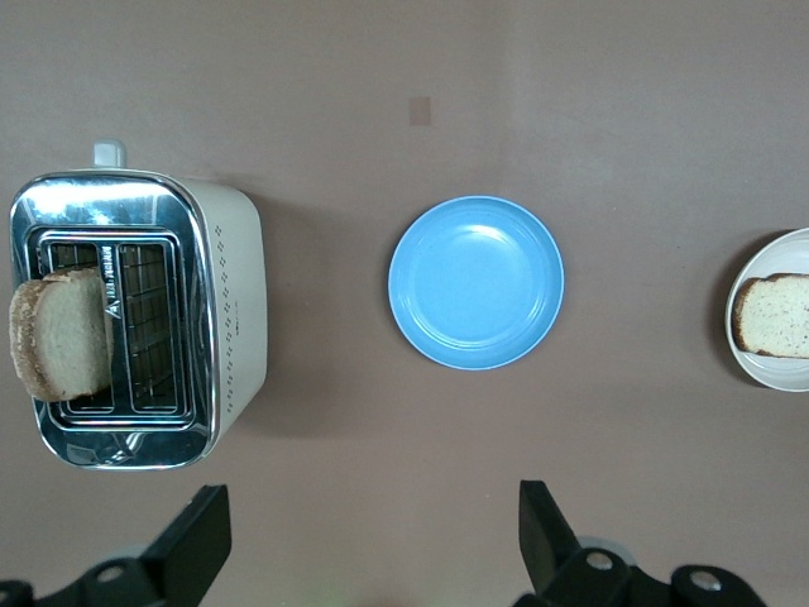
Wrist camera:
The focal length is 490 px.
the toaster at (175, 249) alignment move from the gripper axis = 173mm left / 89mm up
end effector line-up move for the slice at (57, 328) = 253mm left / 30mm up
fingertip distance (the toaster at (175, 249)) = 298mm
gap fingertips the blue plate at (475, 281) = 424mm
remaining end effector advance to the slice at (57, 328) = 202mm
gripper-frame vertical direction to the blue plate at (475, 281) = up
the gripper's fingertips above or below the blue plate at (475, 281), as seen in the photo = below
